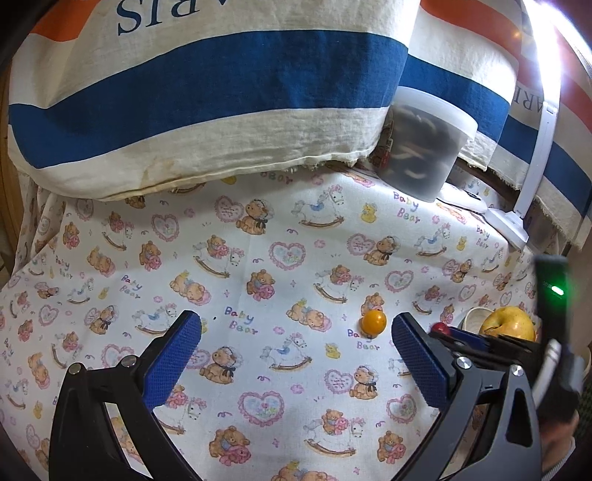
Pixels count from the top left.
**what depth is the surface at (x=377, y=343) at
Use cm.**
The camera is 23 cm from the surface at (x=377, y=343).

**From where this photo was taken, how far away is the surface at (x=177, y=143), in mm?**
Roughly 132 mm.

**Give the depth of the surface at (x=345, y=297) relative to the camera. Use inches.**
Approximately 10 in.

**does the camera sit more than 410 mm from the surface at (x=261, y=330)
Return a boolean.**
False

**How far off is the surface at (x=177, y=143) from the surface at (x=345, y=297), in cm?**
22 cm or so.

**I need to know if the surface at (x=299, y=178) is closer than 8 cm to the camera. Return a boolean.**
False

